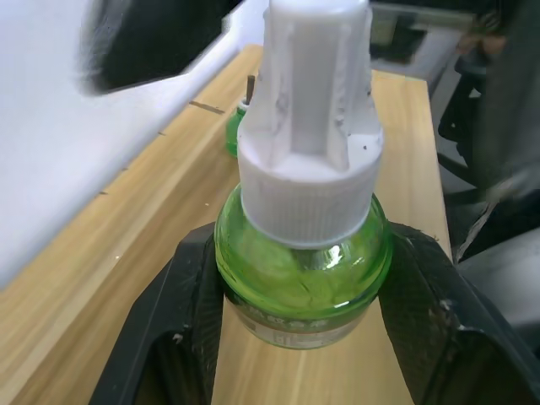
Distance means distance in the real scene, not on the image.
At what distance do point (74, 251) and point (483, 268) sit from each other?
1.111 feet

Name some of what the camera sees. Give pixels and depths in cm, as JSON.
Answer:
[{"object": "green bottle", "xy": [301, 271], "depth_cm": 6.5}]

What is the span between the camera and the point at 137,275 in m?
0.224

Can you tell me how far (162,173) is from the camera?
0.975 feet

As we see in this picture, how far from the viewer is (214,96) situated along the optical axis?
1.297 ft

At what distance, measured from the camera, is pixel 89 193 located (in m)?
0.275

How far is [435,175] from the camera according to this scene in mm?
320

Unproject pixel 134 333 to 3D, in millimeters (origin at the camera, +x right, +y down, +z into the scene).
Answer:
(-24, 23, 58)

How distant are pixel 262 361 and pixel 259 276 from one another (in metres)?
0.147

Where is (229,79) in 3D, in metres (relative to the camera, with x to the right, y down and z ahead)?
(-0.052, -0.153, 0.425)

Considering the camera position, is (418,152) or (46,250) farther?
(418,152)

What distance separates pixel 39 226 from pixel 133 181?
0.253 ft

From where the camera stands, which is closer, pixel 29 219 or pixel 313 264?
pixel 313 264

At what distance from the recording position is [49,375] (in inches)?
7.04

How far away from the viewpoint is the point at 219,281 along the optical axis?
76 millimetres

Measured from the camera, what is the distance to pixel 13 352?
185mm
